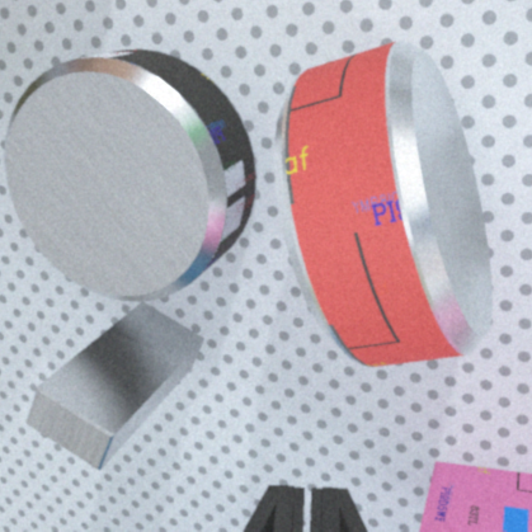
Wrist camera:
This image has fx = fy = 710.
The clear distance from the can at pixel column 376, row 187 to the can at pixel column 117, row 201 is 3.6 cm.
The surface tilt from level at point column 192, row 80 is 90°.
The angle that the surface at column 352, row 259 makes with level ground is 4°.
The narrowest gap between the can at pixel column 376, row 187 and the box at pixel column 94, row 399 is 8.5 cm.
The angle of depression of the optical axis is 59°.
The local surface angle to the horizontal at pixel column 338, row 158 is 34°.
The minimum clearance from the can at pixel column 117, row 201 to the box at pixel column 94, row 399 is 1.6 cm.
